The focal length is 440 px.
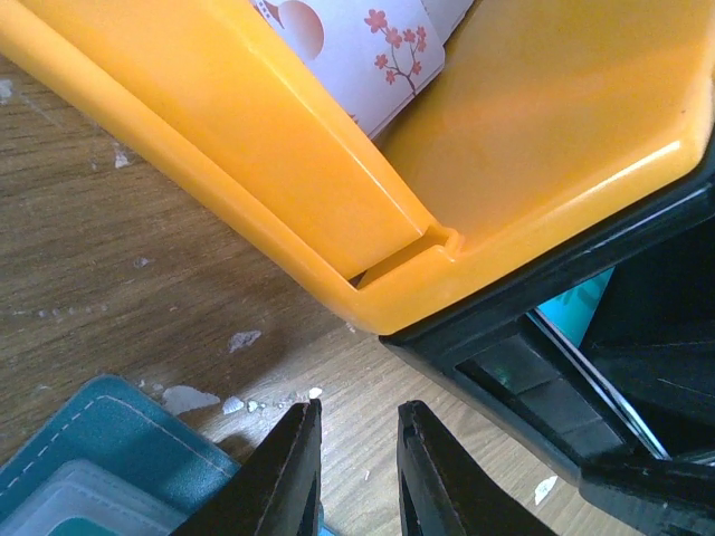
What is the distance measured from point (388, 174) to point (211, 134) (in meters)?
0.028

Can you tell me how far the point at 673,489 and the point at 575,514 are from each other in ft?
0.546

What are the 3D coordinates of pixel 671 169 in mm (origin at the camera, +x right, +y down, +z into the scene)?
(48, -16, 66)

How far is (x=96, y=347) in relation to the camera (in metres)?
0.088

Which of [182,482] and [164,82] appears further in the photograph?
[182,482]

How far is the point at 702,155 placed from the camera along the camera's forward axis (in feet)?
0.221

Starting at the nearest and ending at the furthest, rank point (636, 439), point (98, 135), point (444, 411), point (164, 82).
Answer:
point (164, 82) → point (98, 135) → point (636, 439) → point (444, 411)

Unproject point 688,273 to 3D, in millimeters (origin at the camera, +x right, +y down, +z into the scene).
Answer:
(122, 0, 160)

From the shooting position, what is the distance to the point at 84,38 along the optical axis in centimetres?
5.9

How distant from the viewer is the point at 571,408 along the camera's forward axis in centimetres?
10.2

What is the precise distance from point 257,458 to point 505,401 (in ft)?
0.196

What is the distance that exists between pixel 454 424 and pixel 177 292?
0.353 ft

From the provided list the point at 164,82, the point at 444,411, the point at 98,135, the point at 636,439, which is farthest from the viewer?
the point at 444,411

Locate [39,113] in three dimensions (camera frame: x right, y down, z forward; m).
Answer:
(-0.059, -0.030, 0.081)

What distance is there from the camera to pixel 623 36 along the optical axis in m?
0.080

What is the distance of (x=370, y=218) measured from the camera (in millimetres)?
76

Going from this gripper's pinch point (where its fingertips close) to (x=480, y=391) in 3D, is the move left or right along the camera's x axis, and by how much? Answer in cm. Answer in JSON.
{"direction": "right", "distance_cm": 2.7}

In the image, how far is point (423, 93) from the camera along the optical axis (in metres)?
0.119

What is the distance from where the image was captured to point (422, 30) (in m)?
0.113

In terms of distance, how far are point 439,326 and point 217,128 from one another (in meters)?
0.054

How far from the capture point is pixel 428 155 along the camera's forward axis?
10.0 centimetres

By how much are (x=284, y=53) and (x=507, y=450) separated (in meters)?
0.170

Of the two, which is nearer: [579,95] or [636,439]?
[579,95]

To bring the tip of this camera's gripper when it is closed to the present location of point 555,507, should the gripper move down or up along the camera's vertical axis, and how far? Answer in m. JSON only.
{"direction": "down", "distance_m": 0.075}

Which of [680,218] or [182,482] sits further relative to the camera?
[182,482]

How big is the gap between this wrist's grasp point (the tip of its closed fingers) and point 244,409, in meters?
0.031

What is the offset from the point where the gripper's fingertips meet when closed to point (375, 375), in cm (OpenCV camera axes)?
(0.5, -0.3, 3.8)
